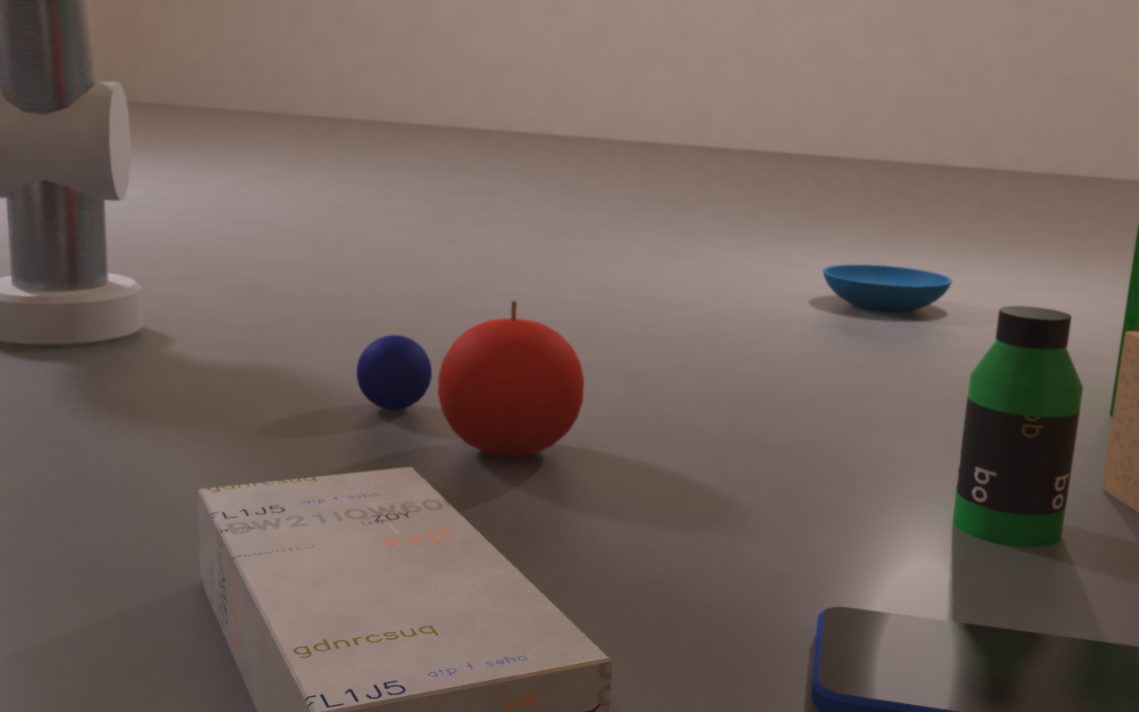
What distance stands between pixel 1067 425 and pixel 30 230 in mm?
647

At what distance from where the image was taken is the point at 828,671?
1.321 feet

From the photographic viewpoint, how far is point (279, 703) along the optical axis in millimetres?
345

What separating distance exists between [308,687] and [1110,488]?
449 mm

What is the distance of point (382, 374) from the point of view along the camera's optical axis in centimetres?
68.4

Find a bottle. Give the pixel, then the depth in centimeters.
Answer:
(1020,432), 53.0 centimeters

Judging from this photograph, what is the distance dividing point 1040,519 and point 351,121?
11.034 ft

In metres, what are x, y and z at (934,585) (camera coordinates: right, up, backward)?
(0.148, -0.093, -0.496)

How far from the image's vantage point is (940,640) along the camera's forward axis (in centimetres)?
42.9

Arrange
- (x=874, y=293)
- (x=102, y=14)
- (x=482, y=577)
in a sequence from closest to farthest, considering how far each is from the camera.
(x=482, y=577)
(x=874, y=293)
(x=102, y=14)

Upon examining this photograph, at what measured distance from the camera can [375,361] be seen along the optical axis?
0.687 m

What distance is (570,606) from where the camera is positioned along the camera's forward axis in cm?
46.2

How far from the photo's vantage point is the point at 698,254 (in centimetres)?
134.8

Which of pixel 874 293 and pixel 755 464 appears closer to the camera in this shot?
pixel 755 464

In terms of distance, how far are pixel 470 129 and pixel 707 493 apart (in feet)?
10.064

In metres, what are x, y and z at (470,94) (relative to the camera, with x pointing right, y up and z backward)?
(-0.292, 0.767, -3.607)

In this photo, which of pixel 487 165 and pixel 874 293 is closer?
pixel 874 293

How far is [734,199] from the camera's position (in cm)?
194.1
